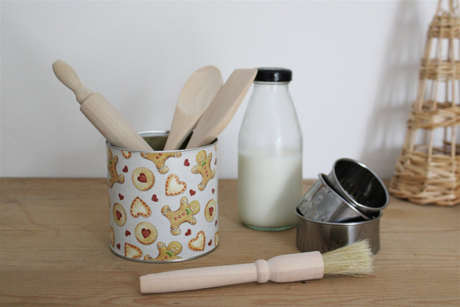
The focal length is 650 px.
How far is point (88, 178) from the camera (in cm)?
87.7
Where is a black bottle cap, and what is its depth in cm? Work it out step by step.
Position in the image: (273, 74)
Endpoints: (257, 74), (291, 75)
Apparent size = √((291 - 257)² + (75 - 74)²) = 34 px
True size ≈ 3.5 cm
Distance from the camera = focal length · true size / apparent size = 650 · 3.5 / 34 = 66.9 cm
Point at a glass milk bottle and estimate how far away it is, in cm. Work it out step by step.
Position in the image: (269, 154)
Endpoints: (268, 229), (272, 67)
Apparent size = √((272 - 268)² + (229 - 67)²) = 162 px
True size ≈ 17.1 cm
Distance from the camera = focal length · true size / apparent size = 650 · 17.1 / 162 = 68.6 cm
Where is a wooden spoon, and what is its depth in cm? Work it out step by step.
Position in the image: (193, 104)
Endpoints: (168, 150), (214, 66)
Apparent size = √((214 - 168)² + (150 - 66)²) = 96 px
True size ≈ 9.4 cm
Distance from the camera = focal length · true size / apparent size = 650 · 9.4 / 96 = 63.6 cm
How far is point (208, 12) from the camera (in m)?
0.823
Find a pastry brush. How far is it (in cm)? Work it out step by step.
Position in the image: (266, 269)
Endpoints: (141, 284), (371, 257)
Apparent size = √((371 - 141)² + (284 - 257)²) = 232 px
True size ≈ 20.1 cm
Distance from the camera = focal length · true size / apparent size = 650 · 20.1 / 232 = 56.3 cm
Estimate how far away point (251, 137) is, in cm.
69.6
